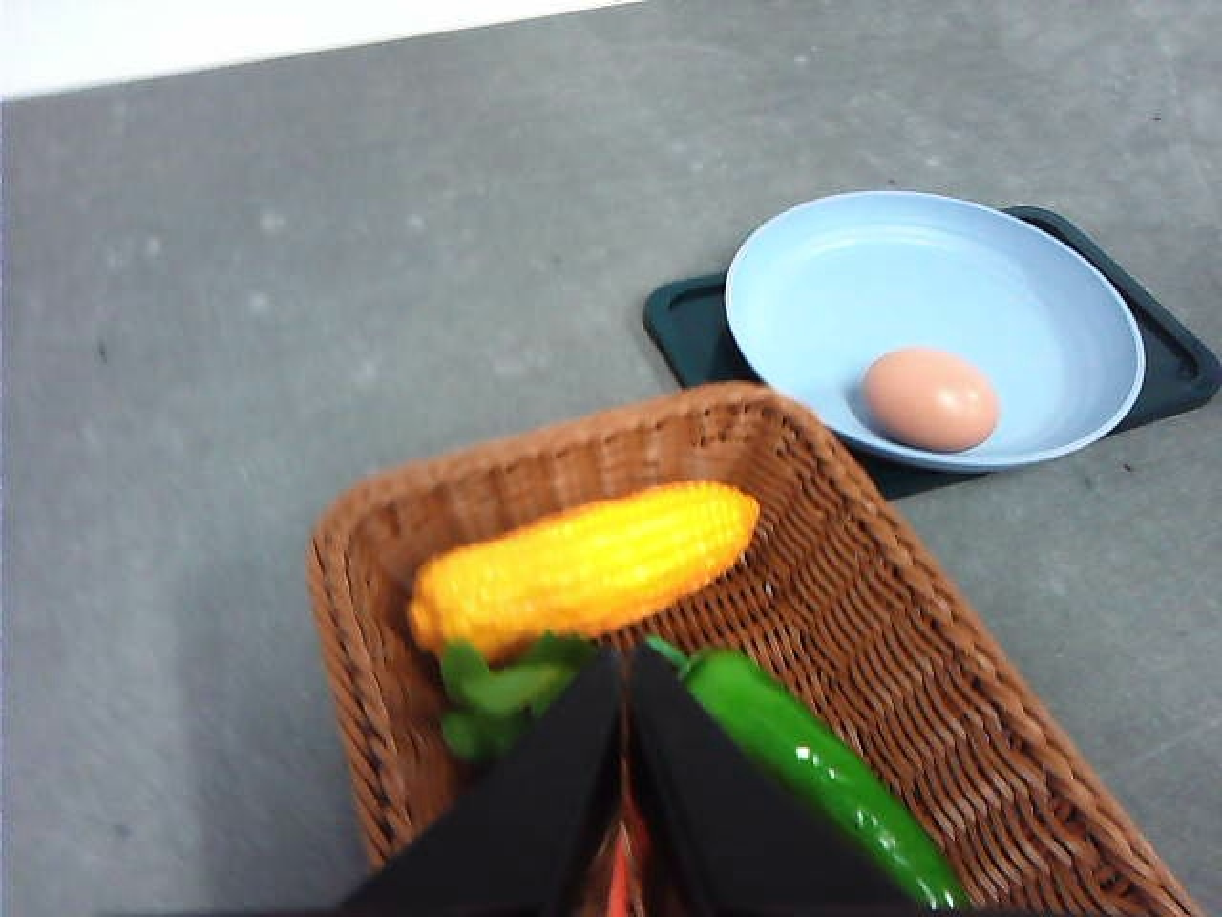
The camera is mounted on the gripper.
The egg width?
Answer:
62 millimeters
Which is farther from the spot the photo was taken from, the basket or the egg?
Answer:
the egg
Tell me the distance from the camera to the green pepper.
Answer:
277 millimeters
